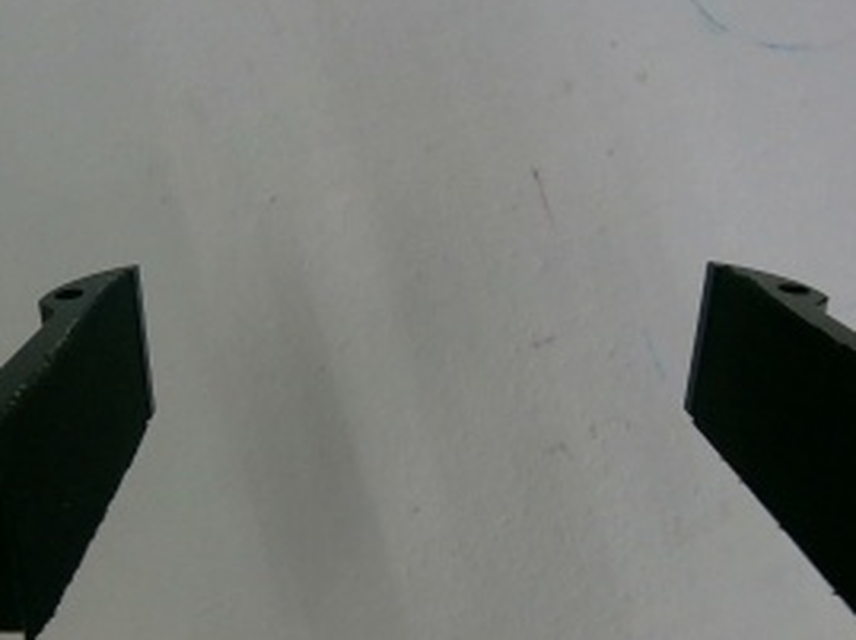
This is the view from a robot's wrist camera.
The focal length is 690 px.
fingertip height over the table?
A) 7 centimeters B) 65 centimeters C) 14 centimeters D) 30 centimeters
A
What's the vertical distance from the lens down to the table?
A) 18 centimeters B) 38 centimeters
A
